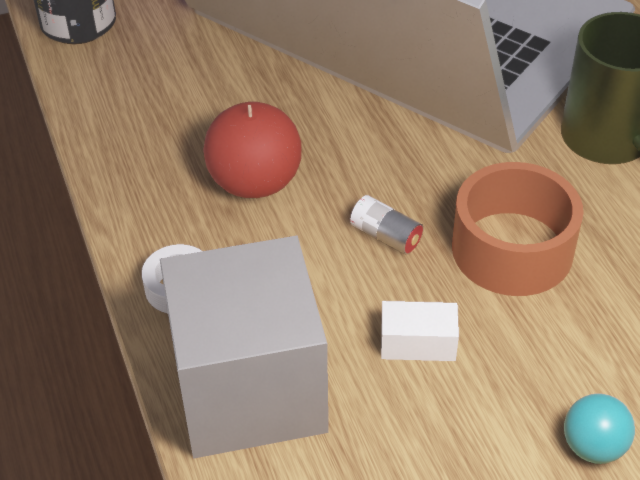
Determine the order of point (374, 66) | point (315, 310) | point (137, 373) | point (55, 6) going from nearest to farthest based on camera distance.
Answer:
point (315, 310)
point (137, 373)
point (374, 66)
point (55, 6)

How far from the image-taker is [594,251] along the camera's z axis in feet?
2.842

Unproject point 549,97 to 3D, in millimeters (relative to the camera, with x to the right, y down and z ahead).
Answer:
(193, -120, 967)

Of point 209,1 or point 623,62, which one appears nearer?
point 623,62

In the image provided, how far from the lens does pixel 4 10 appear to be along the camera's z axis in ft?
7.355

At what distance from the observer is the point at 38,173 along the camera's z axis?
194.3 centimetres

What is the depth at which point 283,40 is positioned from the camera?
1004 mm

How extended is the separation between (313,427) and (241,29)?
431mm

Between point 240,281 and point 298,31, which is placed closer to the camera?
point 240,281

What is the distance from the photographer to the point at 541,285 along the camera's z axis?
0.833 meters

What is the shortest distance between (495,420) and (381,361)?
3.51 inches

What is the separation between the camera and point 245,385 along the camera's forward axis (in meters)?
0.702

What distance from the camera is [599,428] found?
0.714 meters

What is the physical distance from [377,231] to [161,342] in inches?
7.10

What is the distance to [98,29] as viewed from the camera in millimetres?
1035

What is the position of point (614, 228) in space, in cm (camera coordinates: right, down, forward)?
(22.6, -0.9, 88.2)

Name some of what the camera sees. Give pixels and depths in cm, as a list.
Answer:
- block (419, 331): 78.2 cm
- battery (386, 224): 85.6 cm

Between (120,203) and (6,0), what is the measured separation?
0.309 meters
